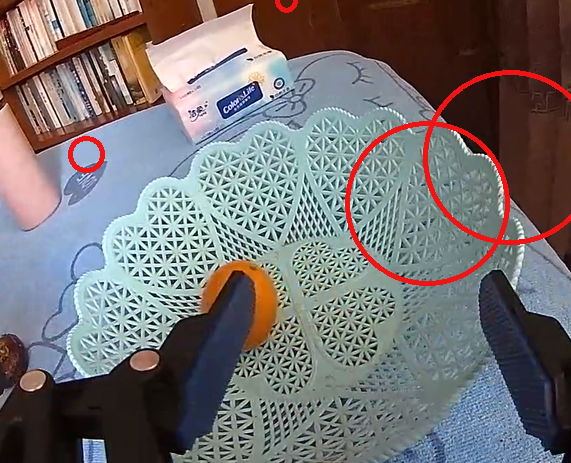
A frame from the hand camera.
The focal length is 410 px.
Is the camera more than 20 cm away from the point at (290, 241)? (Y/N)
Y.
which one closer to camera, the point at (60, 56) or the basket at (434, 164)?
basket at (434, 164)
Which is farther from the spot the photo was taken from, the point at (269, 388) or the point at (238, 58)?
point at (238, 58)
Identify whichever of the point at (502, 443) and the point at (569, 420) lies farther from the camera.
point at (502, 443)
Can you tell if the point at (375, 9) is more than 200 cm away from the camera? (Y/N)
N.
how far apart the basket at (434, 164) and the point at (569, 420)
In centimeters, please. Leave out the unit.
16.3
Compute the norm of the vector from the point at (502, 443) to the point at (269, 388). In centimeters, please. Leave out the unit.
10.6
